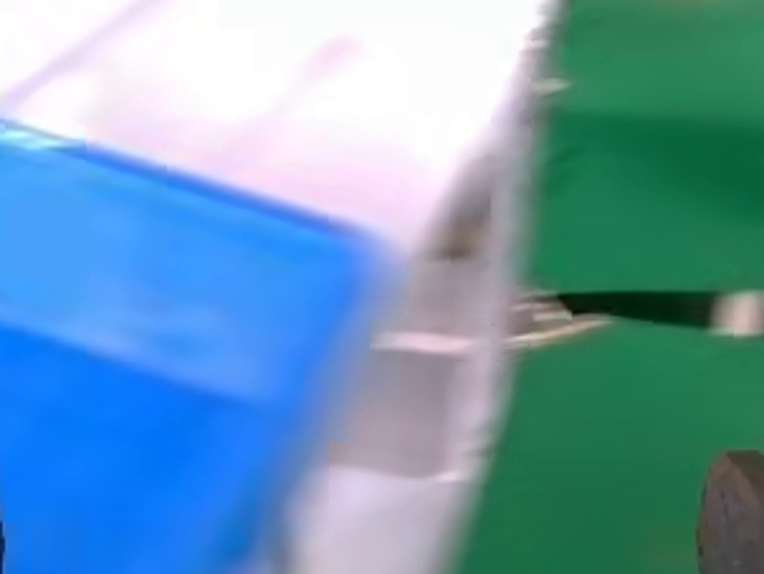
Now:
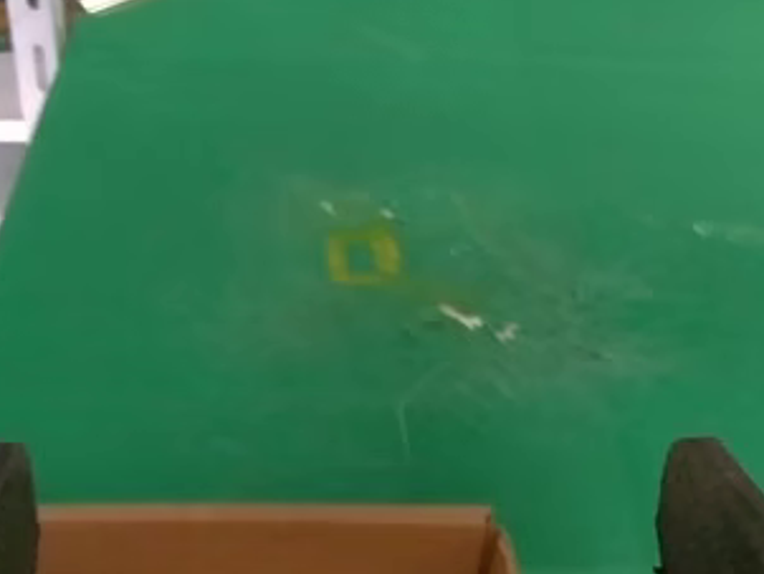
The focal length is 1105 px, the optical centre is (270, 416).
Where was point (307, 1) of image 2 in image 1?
[698, 359]
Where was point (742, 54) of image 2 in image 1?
out of view
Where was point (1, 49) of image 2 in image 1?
hidden
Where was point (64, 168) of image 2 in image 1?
[504, 483]
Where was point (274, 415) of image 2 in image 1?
out of view
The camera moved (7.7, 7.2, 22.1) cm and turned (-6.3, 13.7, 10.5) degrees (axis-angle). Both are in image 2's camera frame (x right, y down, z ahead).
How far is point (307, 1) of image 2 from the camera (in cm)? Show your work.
In image 1: (698, 359)
Lens distortion: small
Corrected for the turn = (698, 359) rotated by (6.3, -13.7, -10.5) degrees = (393, 192)
Disparity in y = 192 - 1 = 191 px
Pixels from centre = 192 - 416 = -224 px
Depth = (focal length * move down - pixels from centre * move ahead) / disparity = (1105 * 7.2 - (-224) * 22.1) / 191 = (7956 - (-4950.4)) / 191 = 12906.4 / 191 = 67.6 cm
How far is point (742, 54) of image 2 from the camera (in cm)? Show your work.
In image 1: out of view, so can't triangulate
Depth: about 61.8 cm
